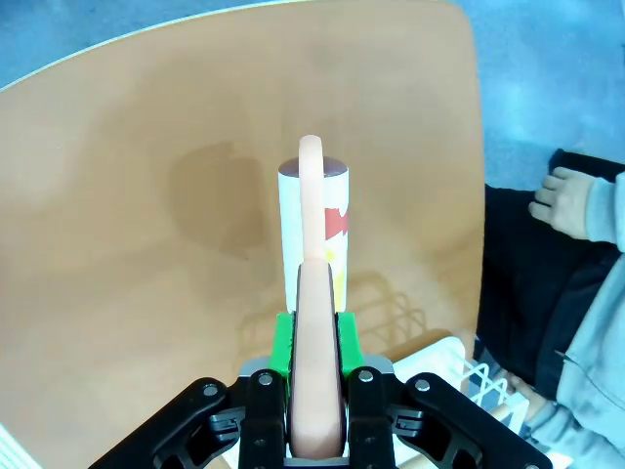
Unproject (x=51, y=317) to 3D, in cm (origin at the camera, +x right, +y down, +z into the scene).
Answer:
(-21.7, 6.4, 23.4)

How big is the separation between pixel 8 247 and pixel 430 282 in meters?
0.395

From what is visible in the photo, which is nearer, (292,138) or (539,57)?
(292,138)

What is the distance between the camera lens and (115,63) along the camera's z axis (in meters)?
0.196

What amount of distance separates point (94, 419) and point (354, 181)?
343mm

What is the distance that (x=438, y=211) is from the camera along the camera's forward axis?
33.0 cm

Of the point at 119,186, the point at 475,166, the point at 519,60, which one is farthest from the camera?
the point at 519,60

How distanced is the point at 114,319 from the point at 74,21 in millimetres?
975

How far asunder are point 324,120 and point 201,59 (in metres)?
0.104

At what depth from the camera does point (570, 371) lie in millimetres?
413

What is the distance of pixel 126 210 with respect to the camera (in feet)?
0.762

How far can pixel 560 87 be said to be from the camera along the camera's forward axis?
1421mm

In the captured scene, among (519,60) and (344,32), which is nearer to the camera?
(344,32)

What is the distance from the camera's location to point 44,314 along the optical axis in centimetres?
23.1

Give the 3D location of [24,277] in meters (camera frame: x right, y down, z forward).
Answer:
(-0.230, 0.030, 0.216)

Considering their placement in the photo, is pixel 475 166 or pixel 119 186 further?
pixel 475 166

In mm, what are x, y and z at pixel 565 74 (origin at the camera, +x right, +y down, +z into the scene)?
(1376, -894, 1414)

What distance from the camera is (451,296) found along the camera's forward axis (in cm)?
37.7

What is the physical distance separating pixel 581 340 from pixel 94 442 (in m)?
0.646

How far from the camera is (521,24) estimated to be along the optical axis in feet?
4.028

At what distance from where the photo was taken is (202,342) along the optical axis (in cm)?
28.9

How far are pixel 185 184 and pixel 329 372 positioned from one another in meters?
0.185

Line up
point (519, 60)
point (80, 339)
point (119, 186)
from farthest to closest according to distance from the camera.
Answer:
1. point (519, 60)
2. point (80, 339)
3. point (119, 186)
